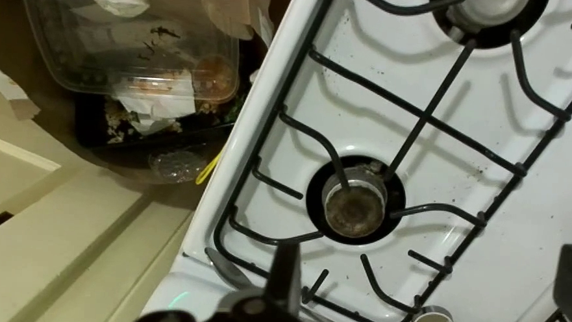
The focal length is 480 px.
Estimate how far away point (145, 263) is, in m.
0.614
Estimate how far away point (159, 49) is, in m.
0.595
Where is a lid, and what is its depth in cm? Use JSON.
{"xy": [136, 44], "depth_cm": 59.5}
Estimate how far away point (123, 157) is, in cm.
60.5
